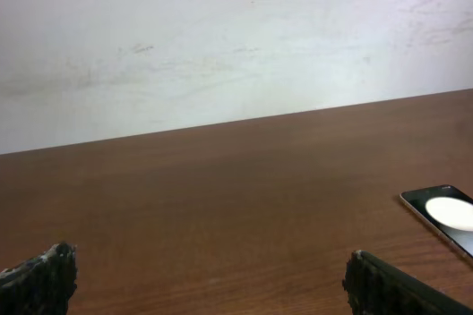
> how much further does the gripper need to advance to be level with the phone near (458,217)
[cm]
19.4
> What lateral offset do the fingertips have to make up to be aligned with the phone near (458,217), in cm?
right: 27.4
